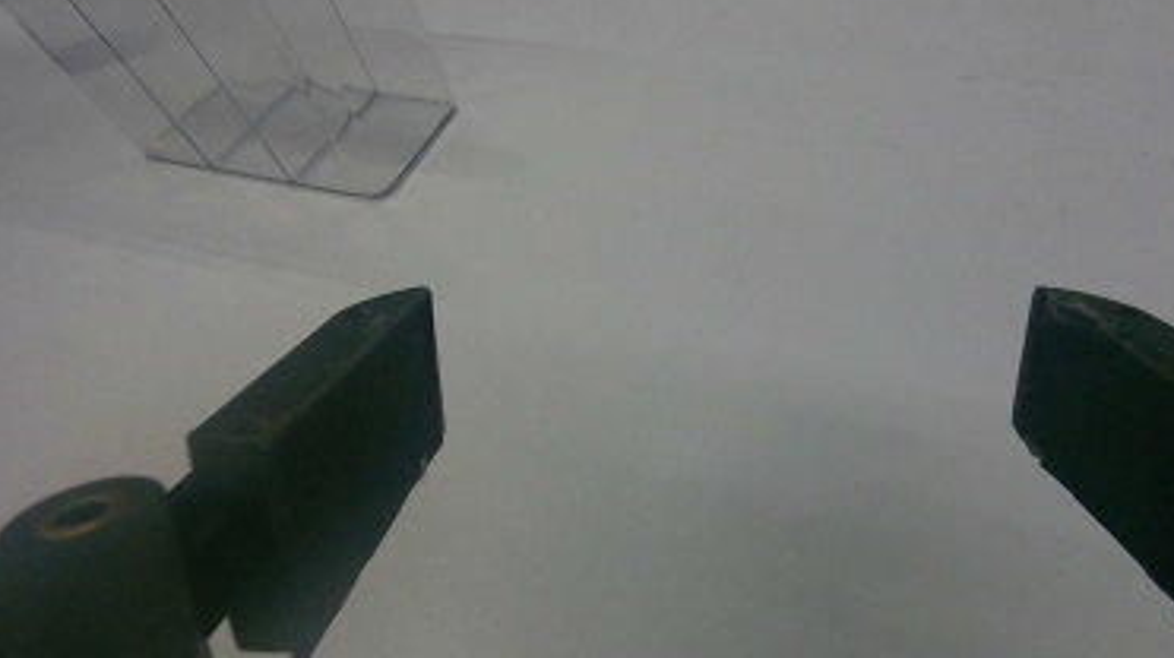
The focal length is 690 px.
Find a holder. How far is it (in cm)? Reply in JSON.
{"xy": [264, 61], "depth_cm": 20.9}
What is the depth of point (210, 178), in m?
0.275
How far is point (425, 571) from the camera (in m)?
0.168
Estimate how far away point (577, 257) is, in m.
0.226
